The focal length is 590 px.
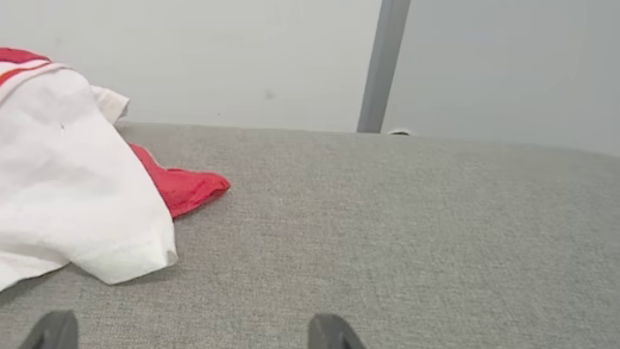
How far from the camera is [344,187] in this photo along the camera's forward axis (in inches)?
14.78

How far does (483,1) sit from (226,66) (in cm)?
26.9

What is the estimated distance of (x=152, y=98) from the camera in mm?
648

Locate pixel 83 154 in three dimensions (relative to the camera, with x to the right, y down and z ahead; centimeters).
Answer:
(-10.5, -1.0, 26.4)

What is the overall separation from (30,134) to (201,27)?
388 millimetres

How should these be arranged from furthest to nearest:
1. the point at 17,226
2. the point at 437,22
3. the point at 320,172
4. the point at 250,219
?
the point at 437,22, the point at 320,172, the point at 250,219, the point at 17,226

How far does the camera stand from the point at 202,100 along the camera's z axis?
2.165ft

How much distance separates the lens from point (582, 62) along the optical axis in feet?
2.351

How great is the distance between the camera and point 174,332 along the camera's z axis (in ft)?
0.774

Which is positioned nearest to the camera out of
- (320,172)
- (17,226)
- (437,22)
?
(17,226)

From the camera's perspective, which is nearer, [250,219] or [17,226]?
[17,226]

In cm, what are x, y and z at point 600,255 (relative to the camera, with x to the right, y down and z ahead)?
(15.1, 4.4, 34.8)

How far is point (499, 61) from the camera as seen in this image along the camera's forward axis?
70.2cm

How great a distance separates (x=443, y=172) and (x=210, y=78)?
12.44 inches

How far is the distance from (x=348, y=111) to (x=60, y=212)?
47.8cm

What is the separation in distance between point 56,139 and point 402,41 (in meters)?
0.478

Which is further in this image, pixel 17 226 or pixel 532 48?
pixel 532 48

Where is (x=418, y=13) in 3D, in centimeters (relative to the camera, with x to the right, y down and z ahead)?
(10.6, -16.5, 66.1)

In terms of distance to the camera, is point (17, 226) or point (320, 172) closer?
point (17, 226)

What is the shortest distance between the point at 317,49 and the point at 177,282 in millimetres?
437

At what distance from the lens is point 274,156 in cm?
40.4

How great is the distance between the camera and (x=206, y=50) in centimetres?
63.3

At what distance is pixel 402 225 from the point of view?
342 mm
